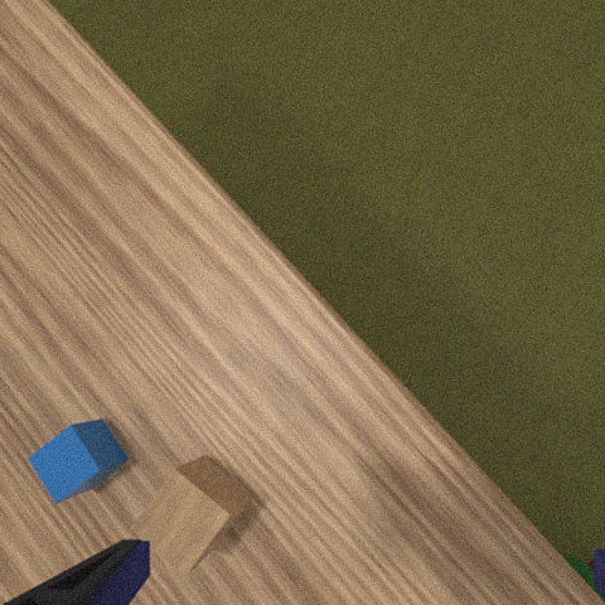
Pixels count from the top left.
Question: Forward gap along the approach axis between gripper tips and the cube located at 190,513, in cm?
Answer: Roughly 10.0 cm.

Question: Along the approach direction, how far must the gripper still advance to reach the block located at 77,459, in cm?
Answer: Approximately 11.3 cm.

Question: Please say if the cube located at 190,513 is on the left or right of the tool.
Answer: Going by the photo, left.

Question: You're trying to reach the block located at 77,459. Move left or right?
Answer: left

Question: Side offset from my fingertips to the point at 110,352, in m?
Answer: 0.129 m to the left, roughly.

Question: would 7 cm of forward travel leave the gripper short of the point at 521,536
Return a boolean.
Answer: True

